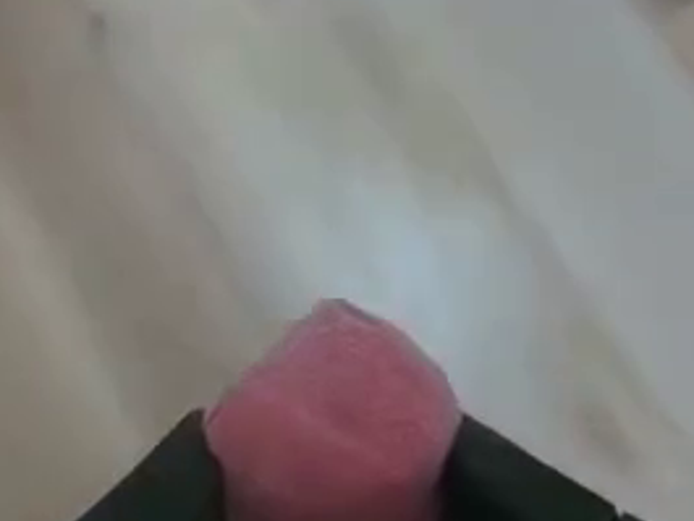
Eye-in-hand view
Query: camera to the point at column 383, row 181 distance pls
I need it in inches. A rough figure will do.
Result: 7
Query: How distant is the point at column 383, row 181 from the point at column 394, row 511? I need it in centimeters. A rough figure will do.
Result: 9
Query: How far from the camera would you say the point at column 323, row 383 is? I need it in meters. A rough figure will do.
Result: 0.10
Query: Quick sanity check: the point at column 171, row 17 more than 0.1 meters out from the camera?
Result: yes
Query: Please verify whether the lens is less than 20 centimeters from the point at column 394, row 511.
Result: yes
